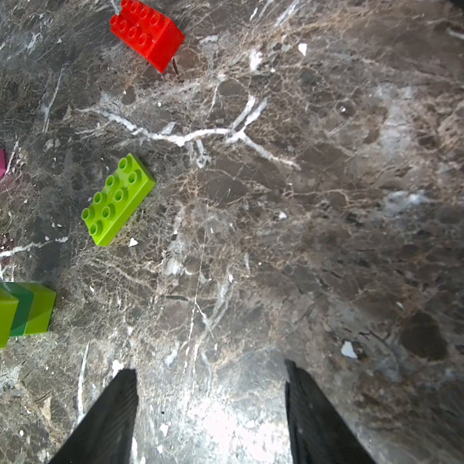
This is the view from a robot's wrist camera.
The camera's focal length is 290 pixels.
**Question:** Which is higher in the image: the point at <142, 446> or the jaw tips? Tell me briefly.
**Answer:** In the image, the jaw tips appear higher than the point at <142, 446>.

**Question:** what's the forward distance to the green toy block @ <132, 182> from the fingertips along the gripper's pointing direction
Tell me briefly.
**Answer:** About 134 millimeters.

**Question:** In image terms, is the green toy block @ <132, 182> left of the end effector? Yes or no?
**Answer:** yes

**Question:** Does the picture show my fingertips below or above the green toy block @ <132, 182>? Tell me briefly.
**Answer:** In the picture, the fingertips are below the green toy block @ <132, 182>.

